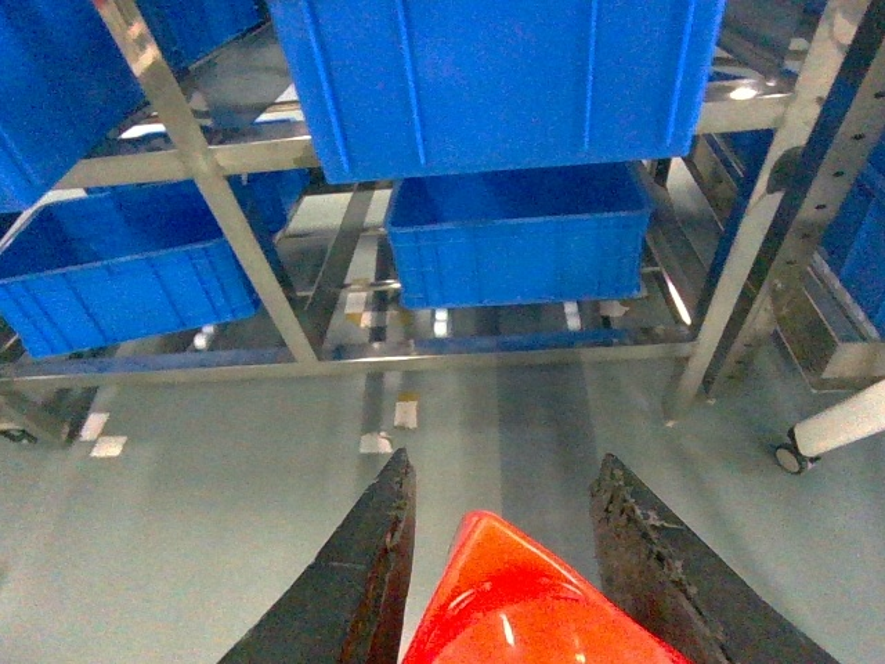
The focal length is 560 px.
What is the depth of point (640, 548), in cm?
7.6
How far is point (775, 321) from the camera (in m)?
0.906
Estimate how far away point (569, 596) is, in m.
0.074
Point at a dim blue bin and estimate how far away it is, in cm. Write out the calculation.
Location: (539, 234)
Endpoints: (391, 243), (645, 229)
Apparent size = sqrt((645 - 391)^2 + (243 - 229)^2) = 254 px
True size ≈ 41.0 cm
Distance from the camera = focal length * true size / apparent size = 560 * 41.0 / 254 = 90.4 cm
